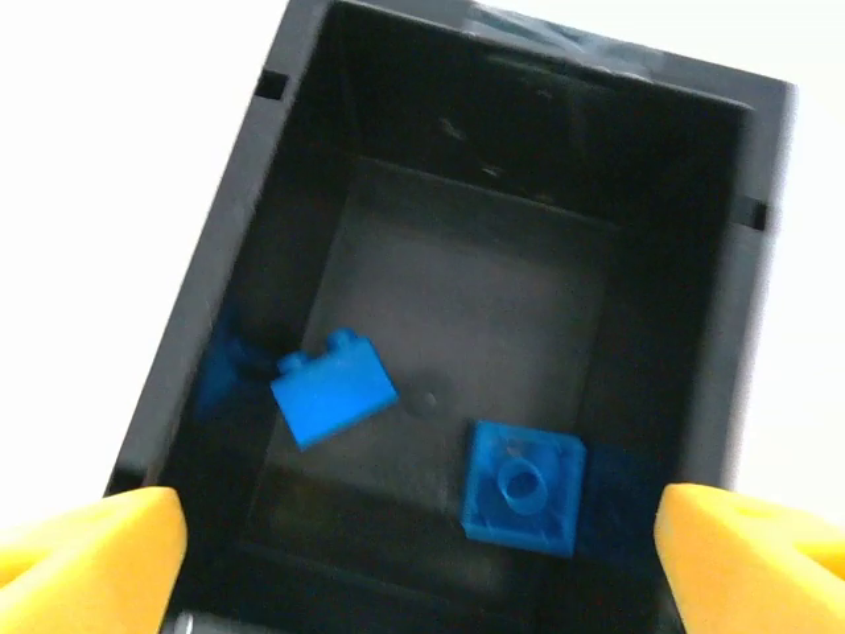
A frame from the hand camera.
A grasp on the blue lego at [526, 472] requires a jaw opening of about 3.3 cm.
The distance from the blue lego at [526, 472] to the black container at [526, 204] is 9.6 cm.
